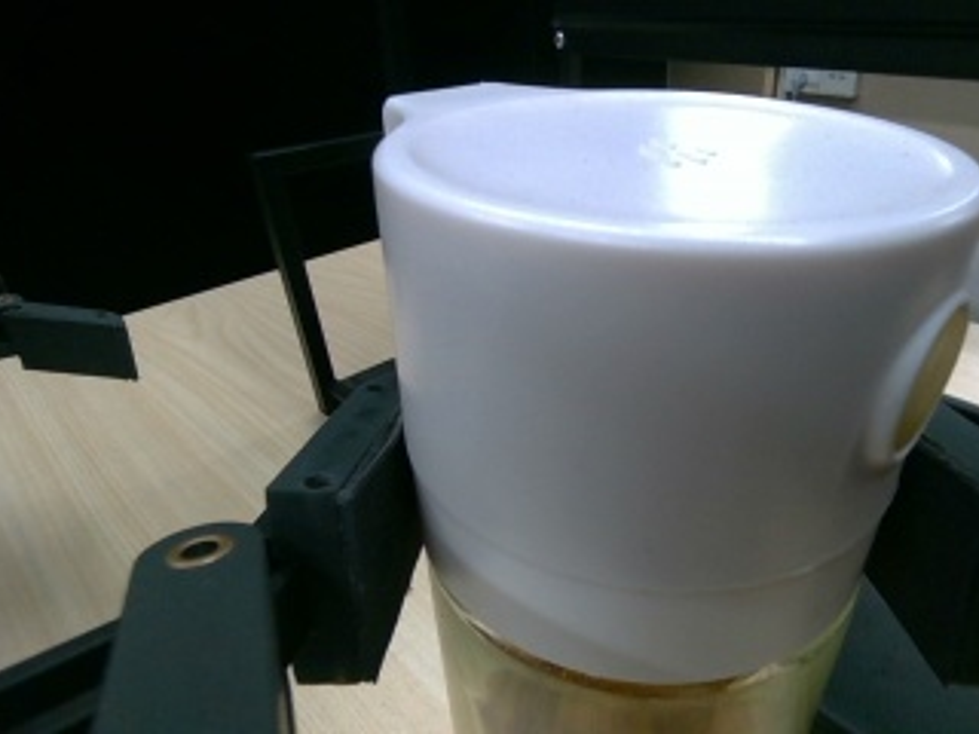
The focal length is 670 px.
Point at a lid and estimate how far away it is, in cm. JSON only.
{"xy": [662, 334], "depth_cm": 4.3}
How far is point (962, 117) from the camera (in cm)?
139.0
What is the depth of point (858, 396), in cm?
4.8
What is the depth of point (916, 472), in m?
0.077
